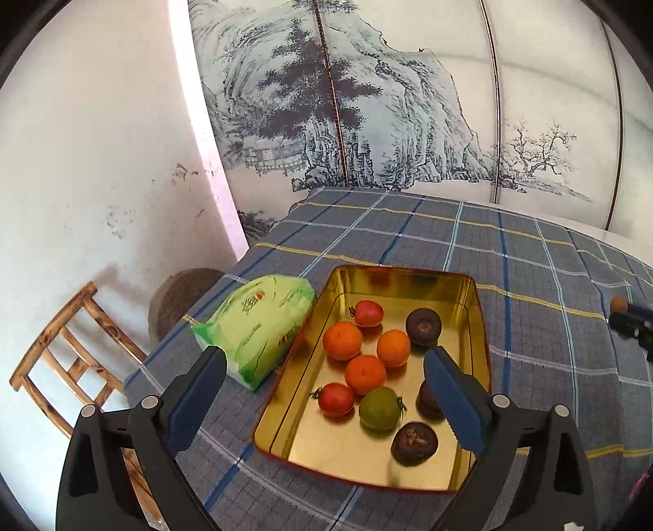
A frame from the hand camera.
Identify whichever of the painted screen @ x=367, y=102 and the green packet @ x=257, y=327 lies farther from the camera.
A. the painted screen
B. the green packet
A
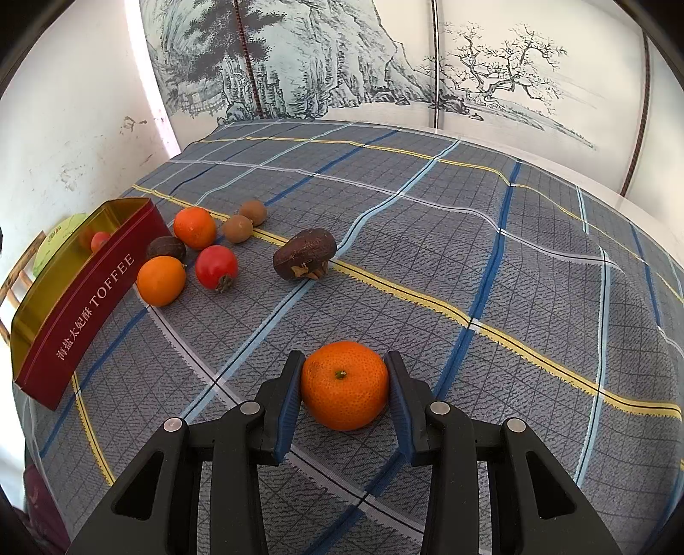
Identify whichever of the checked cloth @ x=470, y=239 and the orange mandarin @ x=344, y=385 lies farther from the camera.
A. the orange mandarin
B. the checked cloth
B
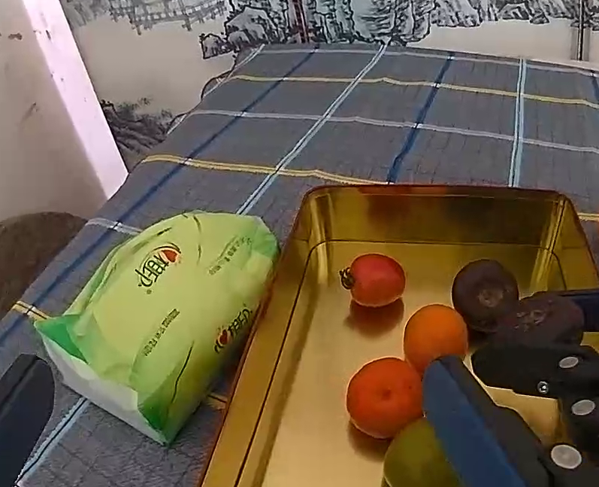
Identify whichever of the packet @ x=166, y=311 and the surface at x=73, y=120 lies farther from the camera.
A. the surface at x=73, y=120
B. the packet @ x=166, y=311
A
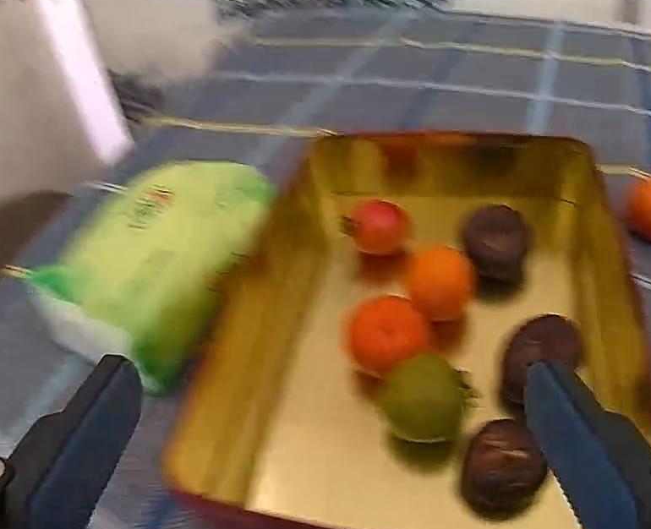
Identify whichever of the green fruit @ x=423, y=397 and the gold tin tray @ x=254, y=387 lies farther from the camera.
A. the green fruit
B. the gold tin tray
B
